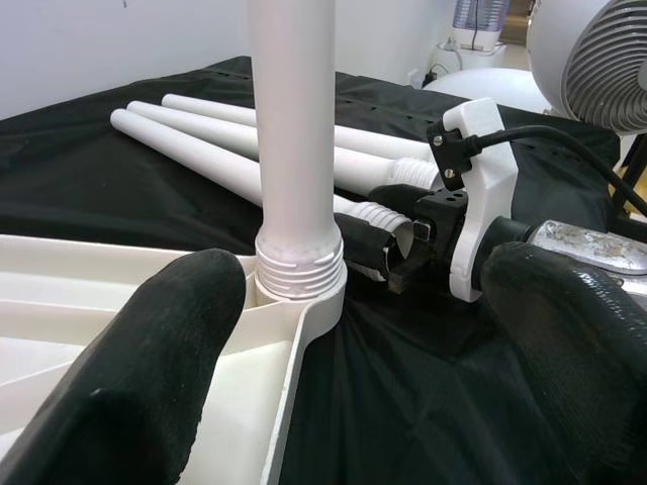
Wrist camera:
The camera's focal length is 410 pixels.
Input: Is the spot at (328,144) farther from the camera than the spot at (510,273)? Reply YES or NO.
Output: YES.
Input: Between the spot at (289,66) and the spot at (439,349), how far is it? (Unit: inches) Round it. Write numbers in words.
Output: Six inches.
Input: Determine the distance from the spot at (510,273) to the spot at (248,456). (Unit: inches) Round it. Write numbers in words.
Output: Five inches.
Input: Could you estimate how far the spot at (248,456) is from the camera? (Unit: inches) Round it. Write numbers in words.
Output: Seven inches.
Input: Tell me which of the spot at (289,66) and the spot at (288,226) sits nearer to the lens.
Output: The spot at (289,66).
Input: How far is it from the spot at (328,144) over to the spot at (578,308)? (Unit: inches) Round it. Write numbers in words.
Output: Five inches.
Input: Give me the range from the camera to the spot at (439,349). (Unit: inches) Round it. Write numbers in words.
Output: Nine inches.
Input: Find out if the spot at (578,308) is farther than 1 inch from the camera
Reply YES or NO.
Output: YES.
